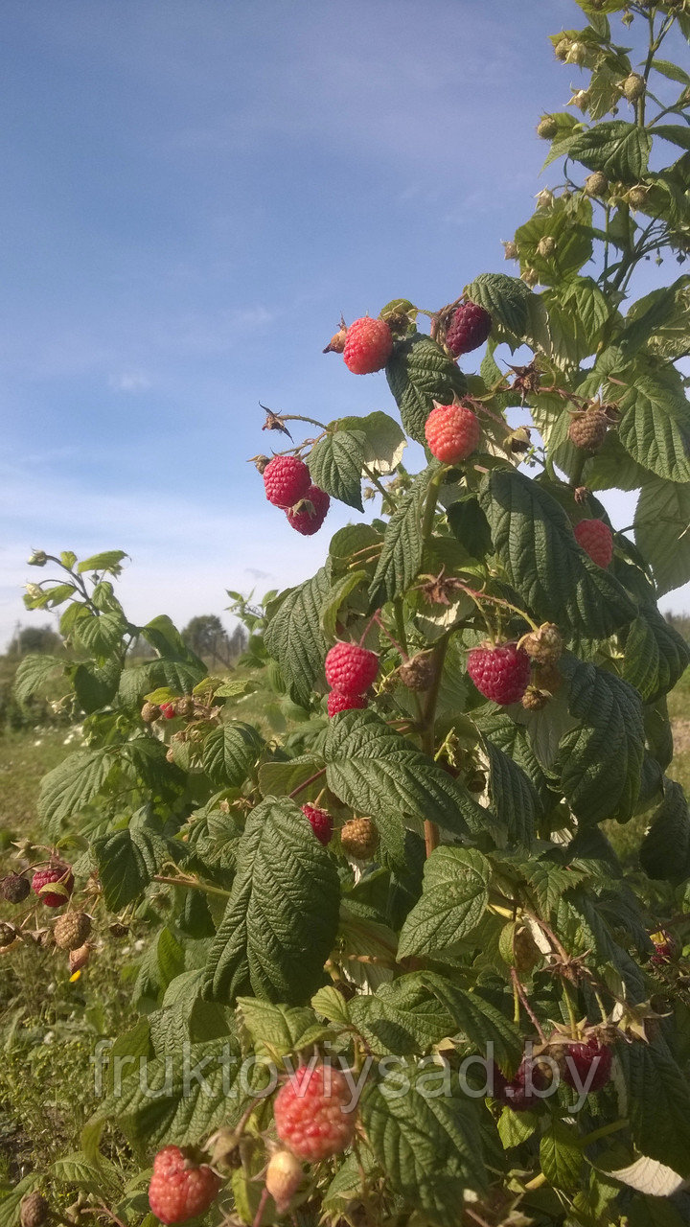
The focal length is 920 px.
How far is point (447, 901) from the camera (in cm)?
31.1
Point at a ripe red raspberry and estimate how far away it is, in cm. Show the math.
Position in the image: (315, 1113)
Endpoints: (312, 1162), (318, 1065)
Span in pixels = √((318 − 312)² + (1162 − 1065)²) = 97 px
Real span ≈ 2.5 cm
Depth = focal length × real span / span in pixels = 920 × 2.5 / 97 = 23.7 cm
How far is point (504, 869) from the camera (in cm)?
34.9
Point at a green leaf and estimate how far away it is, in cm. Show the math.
Position in the image: (276, 911)
Endpoints: (262, 997), (293, 802)
Span in pixels = √((293 − 262)² + (997 − 802)²) = 197 px
Real span ≈ 6.5 cm
Depth = focal length × real span / span in pixels = 920 × 6.5 / 197 = 30.4 cm
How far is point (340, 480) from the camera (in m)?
0.339
